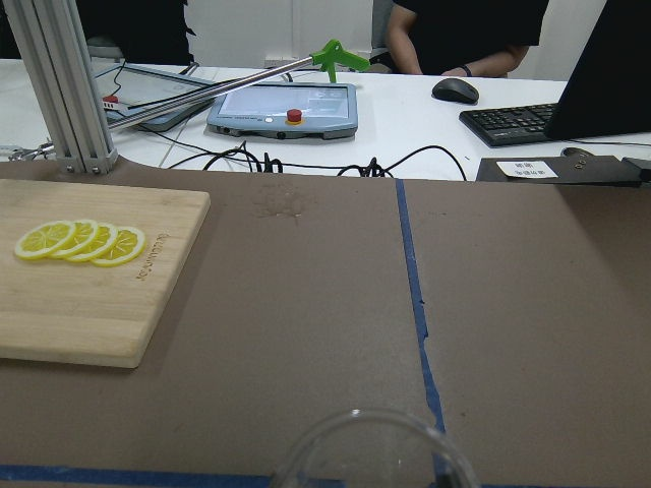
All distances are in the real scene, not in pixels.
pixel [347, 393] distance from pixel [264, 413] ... 6.6 cm
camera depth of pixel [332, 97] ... 101.6 cm
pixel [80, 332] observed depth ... 38.7 cm
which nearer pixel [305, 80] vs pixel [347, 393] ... Pixel [347, 393]
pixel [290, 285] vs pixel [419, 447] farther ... Pixel [290, 285]
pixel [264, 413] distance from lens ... 35.5 cm
